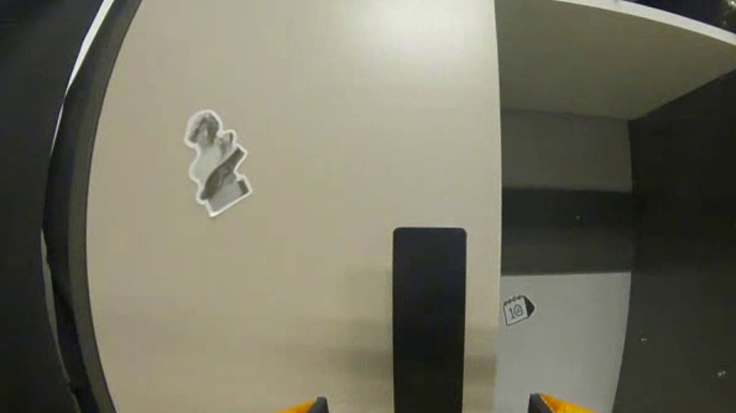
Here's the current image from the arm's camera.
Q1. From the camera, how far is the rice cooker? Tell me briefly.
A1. I can't tell, because I don't see any rice cooker.

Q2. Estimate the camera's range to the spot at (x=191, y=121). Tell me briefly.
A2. Around 204 mm.

